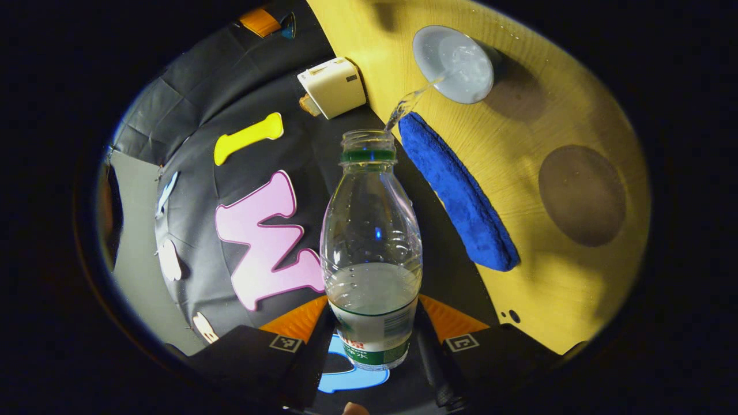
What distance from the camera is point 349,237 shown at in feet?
0.30

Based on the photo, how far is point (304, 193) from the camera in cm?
44.8

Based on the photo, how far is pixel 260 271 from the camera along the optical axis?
38.5cm

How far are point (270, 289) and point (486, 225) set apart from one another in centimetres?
48.3

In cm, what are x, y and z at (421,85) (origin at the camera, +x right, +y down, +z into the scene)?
(7.2, -21.5, 21.2)

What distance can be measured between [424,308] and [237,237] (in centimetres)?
50.6

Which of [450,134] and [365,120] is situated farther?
[365,120]

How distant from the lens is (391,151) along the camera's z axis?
0.310 ft

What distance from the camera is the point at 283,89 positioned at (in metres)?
0.57

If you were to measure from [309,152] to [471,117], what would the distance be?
44.3 centimetres

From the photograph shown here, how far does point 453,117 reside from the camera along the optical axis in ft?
0.66

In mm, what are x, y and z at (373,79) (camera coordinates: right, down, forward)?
(1, -367, 352)

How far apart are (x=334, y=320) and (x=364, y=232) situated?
83 millimetres

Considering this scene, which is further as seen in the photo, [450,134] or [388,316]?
[450,134]

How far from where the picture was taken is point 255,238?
1.342 ft

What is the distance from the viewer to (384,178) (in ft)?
0.31

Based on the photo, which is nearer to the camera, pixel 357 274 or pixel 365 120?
pixel 357 274
